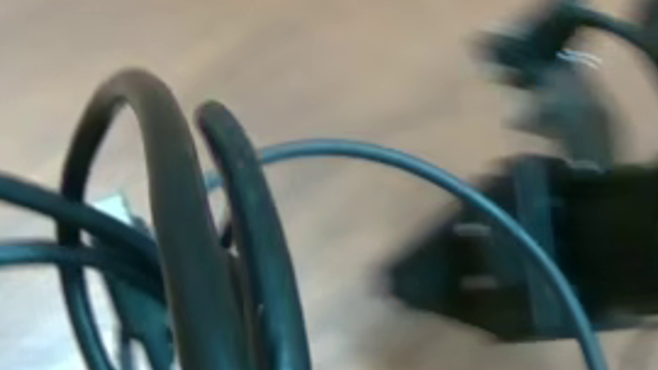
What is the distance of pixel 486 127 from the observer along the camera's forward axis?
52.5cm

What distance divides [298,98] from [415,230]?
4.50 inches

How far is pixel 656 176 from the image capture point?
0.931ft

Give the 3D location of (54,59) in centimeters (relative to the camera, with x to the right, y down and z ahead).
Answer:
(-16.8, -7.6, 48.2)

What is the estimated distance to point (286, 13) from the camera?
1.795 feet

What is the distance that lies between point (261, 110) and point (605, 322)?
26.3cm

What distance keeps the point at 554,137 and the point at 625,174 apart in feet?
0.13

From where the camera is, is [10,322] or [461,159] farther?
[461,159]

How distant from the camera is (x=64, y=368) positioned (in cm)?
37.4

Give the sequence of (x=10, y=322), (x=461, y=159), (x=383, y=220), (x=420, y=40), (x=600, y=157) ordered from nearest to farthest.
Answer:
1. (x=600, y=157)
2. (x=10, y=322)
3. (x=383, y=220)
4. (x=461, y=159)
5. (x=420, y=40)

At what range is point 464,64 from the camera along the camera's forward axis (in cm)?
55.5

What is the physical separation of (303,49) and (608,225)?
0.950 feet

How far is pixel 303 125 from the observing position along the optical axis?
0.49 m

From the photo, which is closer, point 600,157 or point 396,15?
point 600,157

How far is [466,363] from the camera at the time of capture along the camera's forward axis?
42.2cm

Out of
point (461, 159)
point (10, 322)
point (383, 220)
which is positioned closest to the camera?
point (10, 322)

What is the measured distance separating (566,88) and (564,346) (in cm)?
17.9

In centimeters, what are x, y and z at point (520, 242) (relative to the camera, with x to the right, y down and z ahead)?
(7.1, 2.1, 29.6)

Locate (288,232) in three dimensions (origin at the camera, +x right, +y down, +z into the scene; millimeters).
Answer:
(-23, 27, 445)

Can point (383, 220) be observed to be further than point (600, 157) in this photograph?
Yes

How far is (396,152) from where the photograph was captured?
19.40 inches

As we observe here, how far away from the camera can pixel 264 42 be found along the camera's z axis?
0.53 m
